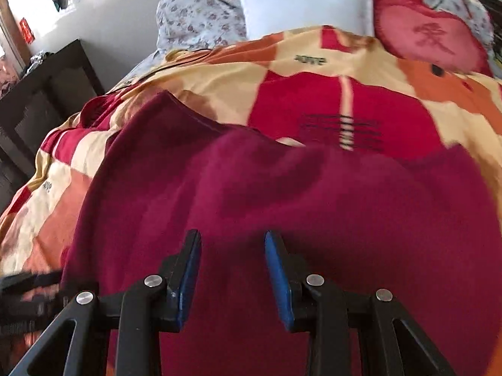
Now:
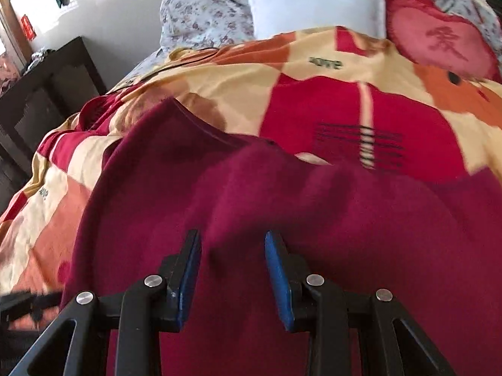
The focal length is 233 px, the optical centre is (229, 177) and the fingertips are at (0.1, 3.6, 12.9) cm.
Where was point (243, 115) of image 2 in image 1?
[232, 109]
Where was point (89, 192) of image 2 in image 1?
[90, 182]
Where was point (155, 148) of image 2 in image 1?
[151, 137]
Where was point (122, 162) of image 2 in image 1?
[121, 152]
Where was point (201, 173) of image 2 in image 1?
[195, 160]
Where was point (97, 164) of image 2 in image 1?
[99, 155]
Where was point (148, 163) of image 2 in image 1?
[144, 153]
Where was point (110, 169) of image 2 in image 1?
[110, 159]
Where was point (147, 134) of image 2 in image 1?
[143, 125]
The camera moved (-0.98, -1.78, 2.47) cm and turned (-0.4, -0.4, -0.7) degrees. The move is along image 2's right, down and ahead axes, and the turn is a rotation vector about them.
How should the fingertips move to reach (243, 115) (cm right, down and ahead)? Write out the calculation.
In image 1: (232, 109)
Lens distortion: small
Corrected for the turn = (232, 109) rotated by (0.4, 0.4, 0.7) degrees = (234, 107)
Shift in x = 234 - 243 = -9 px, too small to triangulate
Depth by eye ≈ 29.6 cm
Right of the camera ≈ 1.8 cm
Down from the camera ≈ -8.1 cm
Offset = (right, down, depth) - fingertips = (1.8, -8.1, 29.6) - (0.1, 3.6, 12.9) = (1.7, -11.7, 16.7) cm
Between the fingers? no
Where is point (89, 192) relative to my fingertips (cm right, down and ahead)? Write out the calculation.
In image 1: (90, 182)
Lens distortion: too large to triangulate
Depth by eye ≈ 25.6 cm
Right of the camera ≈ -17.5 cm
Down from the camera ≈ 1.8 cm
Offset = (right, down, depth) - fingertips = (-17.5, 1.8, 25.6) - (0.1, 3.6, 12.9) = (-17.6, -1.8, 12.7) cm
Between the fingers? no
